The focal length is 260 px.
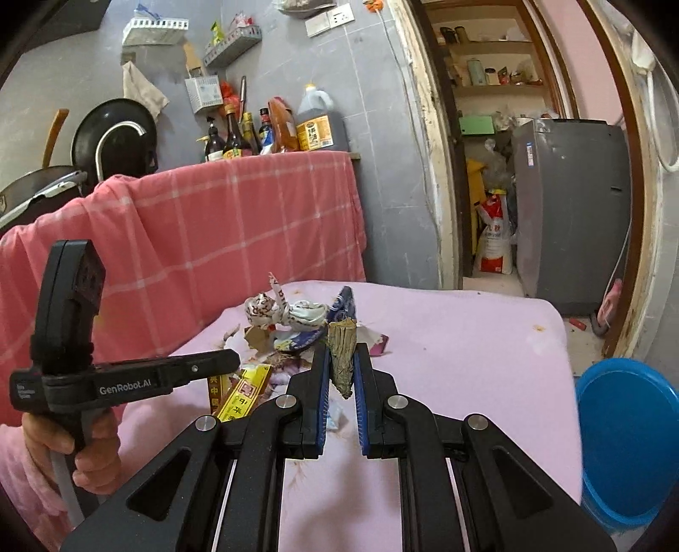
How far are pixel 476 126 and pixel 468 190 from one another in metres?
0.515

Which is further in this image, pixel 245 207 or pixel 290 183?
pixel 290 183

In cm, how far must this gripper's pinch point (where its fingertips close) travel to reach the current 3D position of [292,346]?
12.5

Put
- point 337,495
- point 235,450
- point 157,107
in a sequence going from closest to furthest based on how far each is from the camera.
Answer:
point 235,450
point 337,495
point 157,107

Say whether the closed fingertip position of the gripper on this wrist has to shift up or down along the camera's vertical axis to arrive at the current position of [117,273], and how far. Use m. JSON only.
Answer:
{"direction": "up", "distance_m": 0.049}

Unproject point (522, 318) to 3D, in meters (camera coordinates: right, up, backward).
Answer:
(0.207, -0.039, -0.236)

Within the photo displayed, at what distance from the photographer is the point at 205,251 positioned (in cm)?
35.9

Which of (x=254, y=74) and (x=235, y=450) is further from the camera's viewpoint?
(x=254, y=74)

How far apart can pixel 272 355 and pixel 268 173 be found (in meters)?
0.327

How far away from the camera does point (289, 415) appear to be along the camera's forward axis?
0.231ft

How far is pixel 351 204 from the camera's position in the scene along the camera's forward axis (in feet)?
2.200

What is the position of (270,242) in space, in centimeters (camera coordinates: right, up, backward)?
(-12.3, 7.5, -46.5)

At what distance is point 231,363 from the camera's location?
186 mm

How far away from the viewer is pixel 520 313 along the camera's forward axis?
24.7 centimetres

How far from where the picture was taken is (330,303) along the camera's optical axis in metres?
0.370

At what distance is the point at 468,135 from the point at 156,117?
5.538 ft

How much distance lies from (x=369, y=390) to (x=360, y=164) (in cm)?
74.6

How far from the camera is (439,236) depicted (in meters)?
0.699

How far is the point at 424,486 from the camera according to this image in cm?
4.3

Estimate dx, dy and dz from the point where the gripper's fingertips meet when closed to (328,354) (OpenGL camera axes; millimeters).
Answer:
(-5, 6, 21)

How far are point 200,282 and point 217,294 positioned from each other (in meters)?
0.041

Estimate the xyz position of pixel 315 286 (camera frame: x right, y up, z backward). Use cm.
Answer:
(-3.5, -0.5, -42.4)

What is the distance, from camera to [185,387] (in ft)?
0.762

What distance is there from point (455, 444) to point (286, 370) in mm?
201

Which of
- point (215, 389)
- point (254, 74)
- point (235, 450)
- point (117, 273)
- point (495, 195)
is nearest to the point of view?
point (235, 450)

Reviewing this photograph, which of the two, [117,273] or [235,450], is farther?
[117,273]

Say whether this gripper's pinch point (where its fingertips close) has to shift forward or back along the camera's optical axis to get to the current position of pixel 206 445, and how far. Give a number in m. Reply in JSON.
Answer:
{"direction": "back", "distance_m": 0.076}
